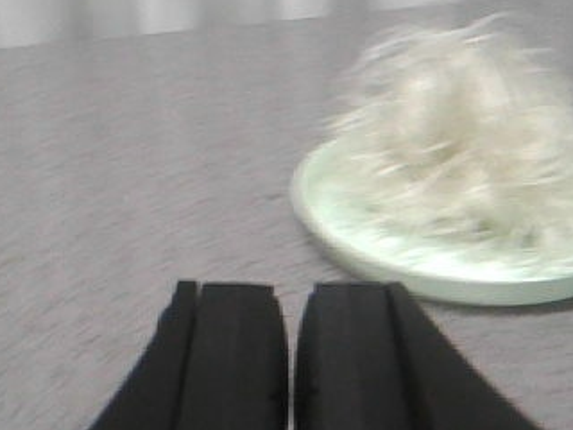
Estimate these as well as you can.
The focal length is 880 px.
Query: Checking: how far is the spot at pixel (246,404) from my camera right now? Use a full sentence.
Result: Along the camera's viewing axis, the spot at pixel (246,404) is 9.2 cm out.
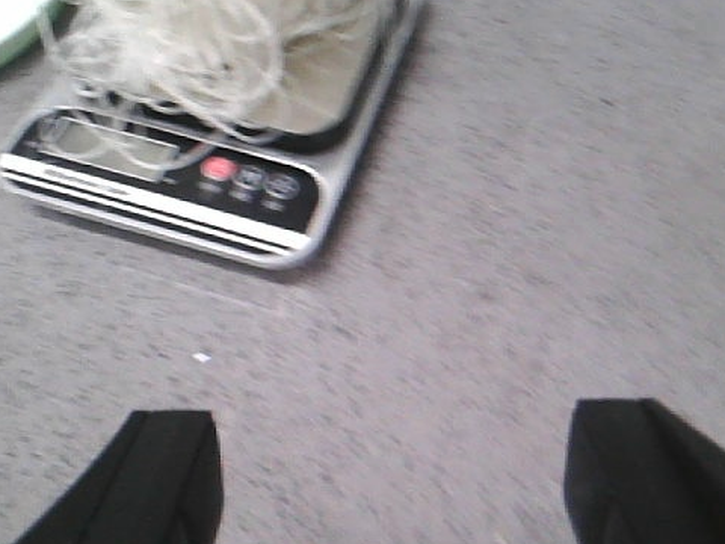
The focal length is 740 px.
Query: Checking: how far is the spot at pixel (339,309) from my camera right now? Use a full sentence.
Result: Along the camera's viewing axis, the spot at pixel (339,309) is 30.9 cm out.
